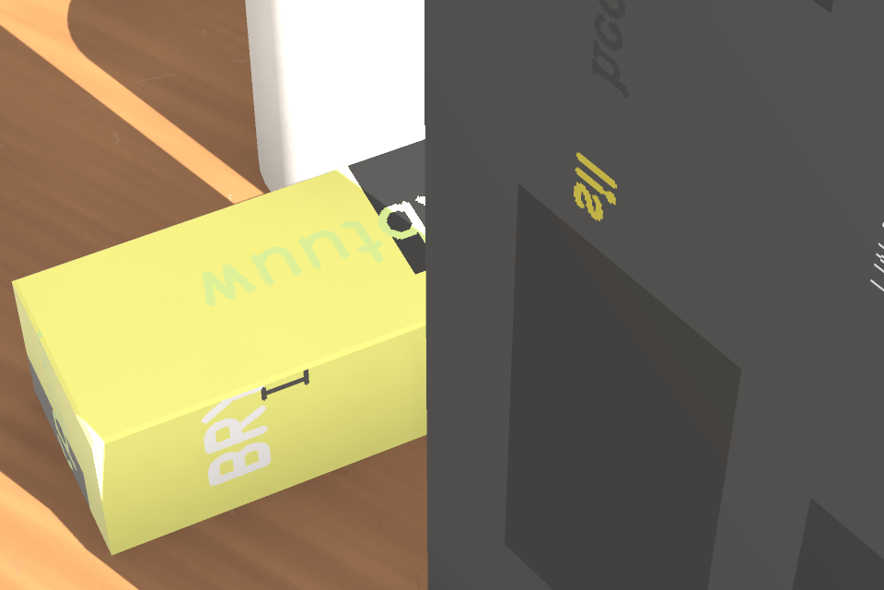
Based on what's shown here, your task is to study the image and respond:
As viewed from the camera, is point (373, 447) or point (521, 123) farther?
point (373, 447)

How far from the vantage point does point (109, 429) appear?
1.536ft

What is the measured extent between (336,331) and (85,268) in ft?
0.182

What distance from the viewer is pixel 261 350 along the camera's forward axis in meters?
0.481

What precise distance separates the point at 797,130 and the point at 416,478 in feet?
0.747

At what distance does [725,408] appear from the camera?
343mm

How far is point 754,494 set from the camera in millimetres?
349

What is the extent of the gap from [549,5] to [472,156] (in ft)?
0.145

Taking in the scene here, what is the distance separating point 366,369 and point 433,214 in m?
0.109

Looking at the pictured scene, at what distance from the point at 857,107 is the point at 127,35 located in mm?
342

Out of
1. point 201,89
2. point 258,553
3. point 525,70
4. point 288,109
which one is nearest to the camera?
point 525,70

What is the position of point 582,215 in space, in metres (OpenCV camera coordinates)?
(0.020, -0.012, 0.347)

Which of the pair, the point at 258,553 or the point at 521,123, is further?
the point at 258,553

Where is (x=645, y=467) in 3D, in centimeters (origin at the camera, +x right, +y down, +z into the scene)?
(3.2, 2.7, 37.2)

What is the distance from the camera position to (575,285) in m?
0.359

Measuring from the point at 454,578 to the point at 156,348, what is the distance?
79 millimetres

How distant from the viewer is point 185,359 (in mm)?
480

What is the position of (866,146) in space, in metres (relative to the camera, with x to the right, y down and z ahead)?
(0.051, -0.018, 0.285)

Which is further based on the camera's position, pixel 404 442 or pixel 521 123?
pixel 404 442

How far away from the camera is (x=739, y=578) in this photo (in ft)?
1.200

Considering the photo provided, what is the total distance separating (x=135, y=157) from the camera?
0.569m

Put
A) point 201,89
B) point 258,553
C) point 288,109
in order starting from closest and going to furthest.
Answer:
point 258,553, point 288,109, point 201,89

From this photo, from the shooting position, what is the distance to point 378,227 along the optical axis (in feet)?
1.650
